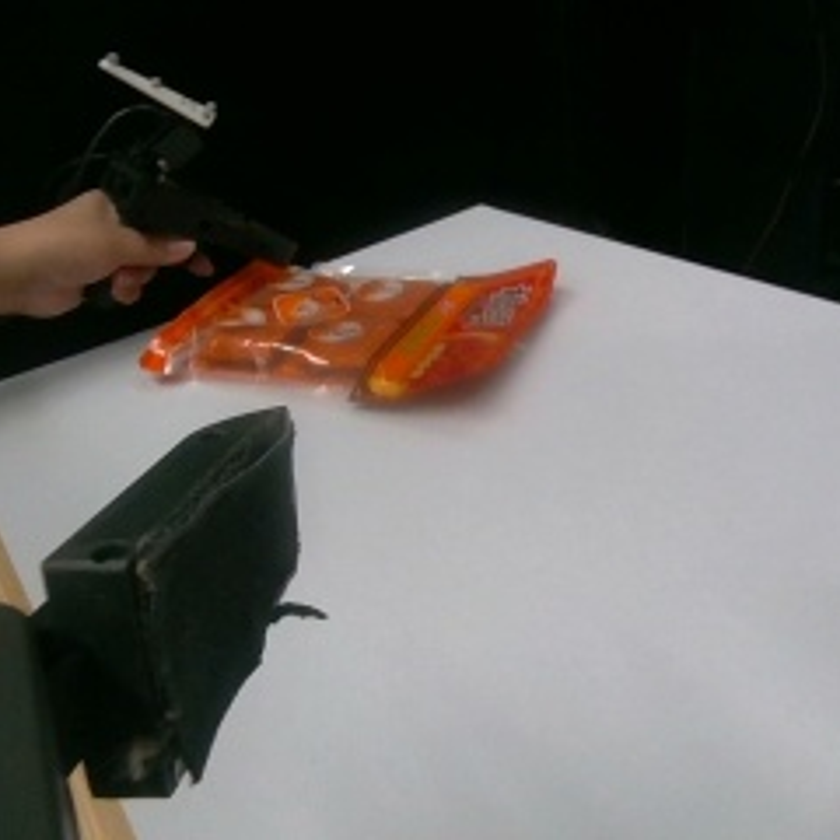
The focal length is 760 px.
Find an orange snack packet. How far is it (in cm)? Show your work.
Location: (390, 337)
Edge pixels: (155, 334), (526, 330)
Span in the image = √((526 - 155)² + (334 - 330)²) = 371 px
Real span ≈ 26.2 cm
Distance from the camera = focal length · real span / span in the image = 760 · 26.2 / 371 = 53.7 cm
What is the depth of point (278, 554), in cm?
9.1
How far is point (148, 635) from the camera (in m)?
0.065
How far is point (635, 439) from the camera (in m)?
0.417
